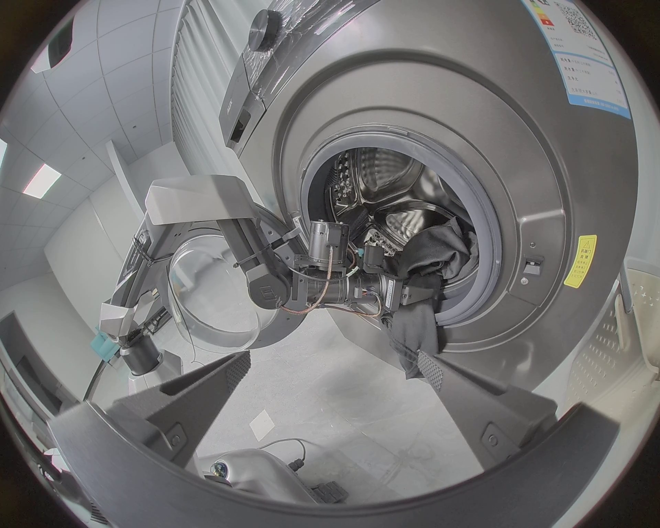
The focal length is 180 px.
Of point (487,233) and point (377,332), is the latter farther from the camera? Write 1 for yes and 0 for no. 1
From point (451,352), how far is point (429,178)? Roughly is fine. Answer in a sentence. Taking depth into account, point (451,352) and point (429,178) are 15 inches apart.
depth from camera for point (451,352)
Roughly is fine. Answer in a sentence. From the viewpoint of this photo, point (451,352) is 10 inches away.
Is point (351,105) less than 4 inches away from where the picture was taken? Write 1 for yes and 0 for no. 0
